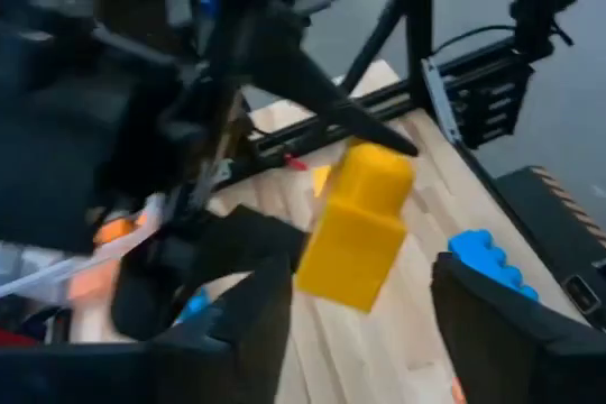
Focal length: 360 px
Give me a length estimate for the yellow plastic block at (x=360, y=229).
5.8 centimeters

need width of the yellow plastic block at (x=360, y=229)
3.0 centimeters

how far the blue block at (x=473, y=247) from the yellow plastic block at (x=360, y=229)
42.4 centimeters

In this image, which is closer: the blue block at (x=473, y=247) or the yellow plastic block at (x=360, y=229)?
the yellow plastic block

